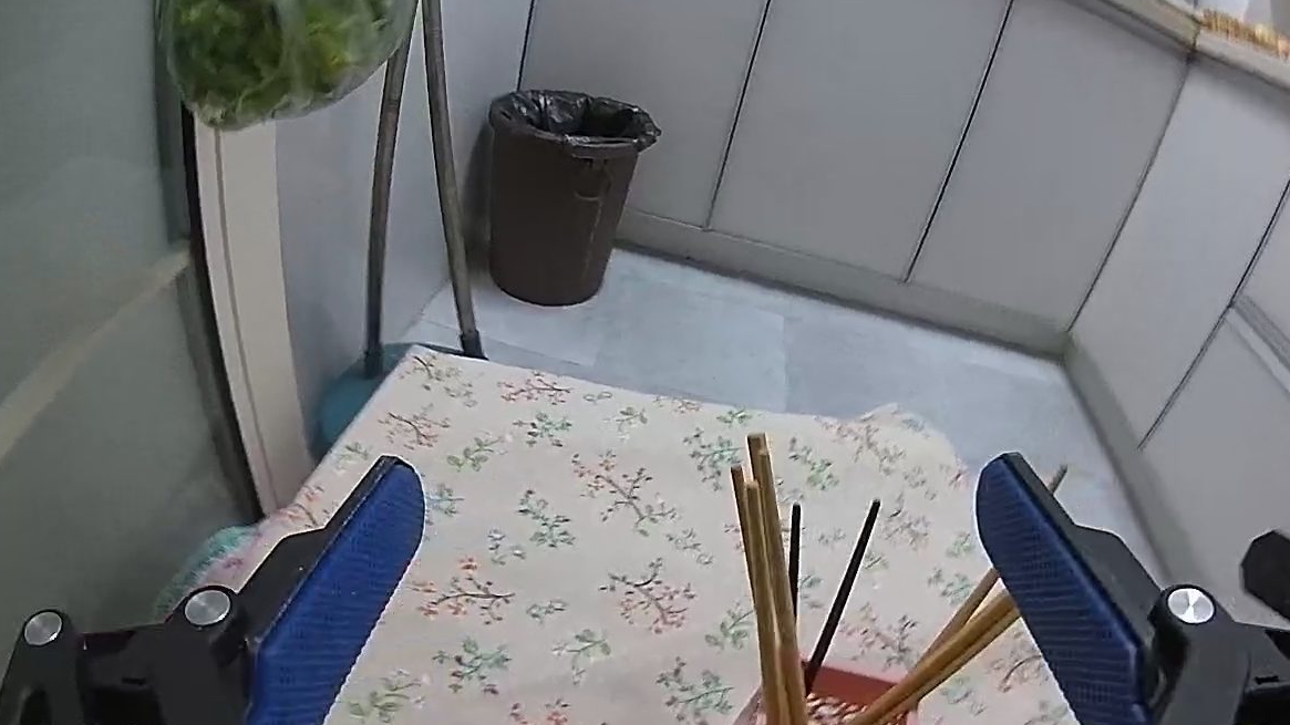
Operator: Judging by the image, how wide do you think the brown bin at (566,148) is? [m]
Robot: 0.220 metres
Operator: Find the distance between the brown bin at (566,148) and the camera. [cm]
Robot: 96.7 centimetres
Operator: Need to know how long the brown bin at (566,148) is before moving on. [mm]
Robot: 366 millimetres
